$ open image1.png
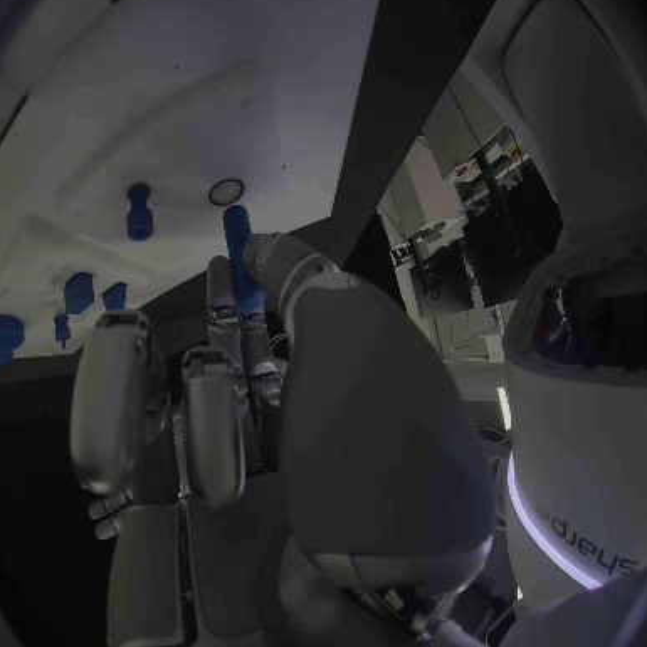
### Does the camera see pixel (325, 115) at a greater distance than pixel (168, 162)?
Yes.

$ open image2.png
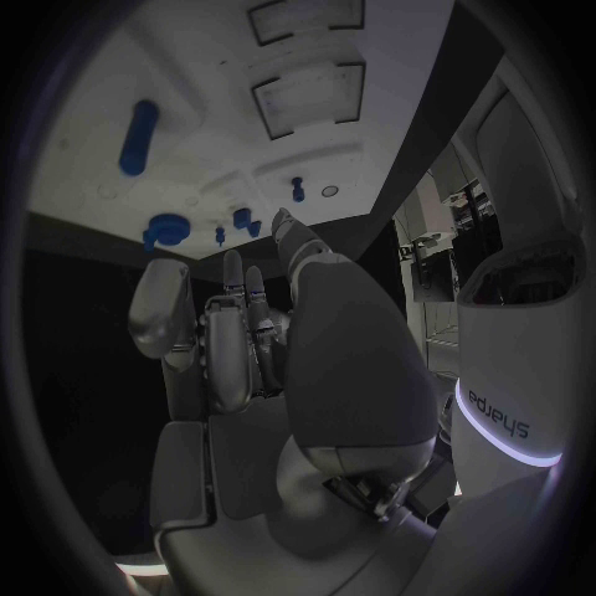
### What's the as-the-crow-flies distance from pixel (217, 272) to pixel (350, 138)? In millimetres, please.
456

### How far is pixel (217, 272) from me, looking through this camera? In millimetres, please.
478

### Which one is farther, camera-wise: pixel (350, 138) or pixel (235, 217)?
pixel (235, 217)

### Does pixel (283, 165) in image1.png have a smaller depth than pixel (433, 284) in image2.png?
Yes.

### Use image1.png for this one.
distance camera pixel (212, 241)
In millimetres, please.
167

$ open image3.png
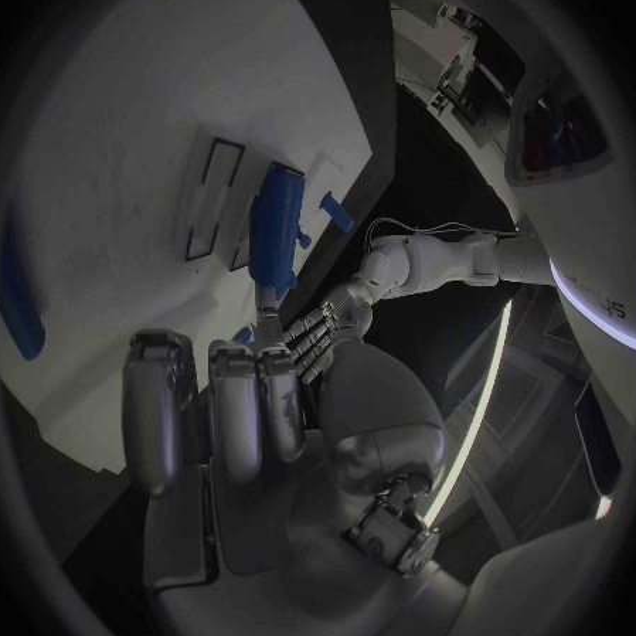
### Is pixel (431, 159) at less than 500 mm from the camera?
No.

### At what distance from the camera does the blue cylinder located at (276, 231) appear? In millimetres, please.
110

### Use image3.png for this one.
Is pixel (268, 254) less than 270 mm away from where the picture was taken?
Yes.

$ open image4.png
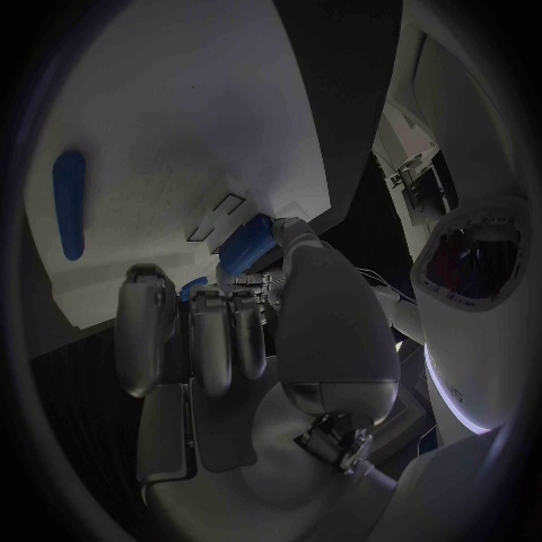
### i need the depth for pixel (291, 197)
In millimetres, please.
174

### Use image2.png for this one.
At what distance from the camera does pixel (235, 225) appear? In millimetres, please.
205

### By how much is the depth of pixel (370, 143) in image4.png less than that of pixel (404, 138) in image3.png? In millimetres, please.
770

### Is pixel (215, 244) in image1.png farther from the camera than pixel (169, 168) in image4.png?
Yes.

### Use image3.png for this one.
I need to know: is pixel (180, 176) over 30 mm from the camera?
Yes.

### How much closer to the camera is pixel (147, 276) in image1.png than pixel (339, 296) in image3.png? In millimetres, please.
169

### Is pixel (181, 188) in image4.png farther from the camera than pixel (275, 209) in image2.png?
No.

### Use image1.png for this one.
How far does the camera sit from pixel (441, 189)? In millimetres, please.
1242

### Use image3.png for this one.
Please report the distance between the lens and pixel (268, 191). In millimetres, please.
97

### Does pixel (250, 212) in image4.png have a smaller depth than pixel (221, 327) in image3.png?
Yes.

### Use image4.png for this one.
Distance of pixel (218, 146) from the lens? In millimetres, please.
71

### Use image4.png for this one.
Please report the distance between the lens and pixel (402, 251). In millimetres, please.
925

